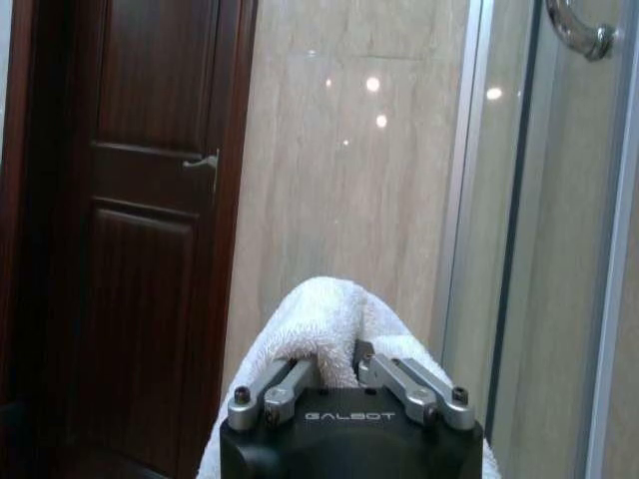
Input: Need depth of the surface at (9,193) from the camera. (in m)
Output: 1.033 m.
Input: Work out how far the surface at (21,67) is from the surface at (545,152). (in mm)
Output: 1411 mm.
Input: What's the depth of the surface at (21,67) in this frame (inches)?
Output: 40.4 in.
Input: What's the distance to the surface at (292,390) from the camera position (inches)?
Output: 5.3 in.
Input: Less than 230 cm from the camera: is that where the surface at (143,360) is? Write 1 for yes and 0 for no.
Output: 1
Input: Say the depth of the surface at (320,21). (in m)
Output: 0.819 m.
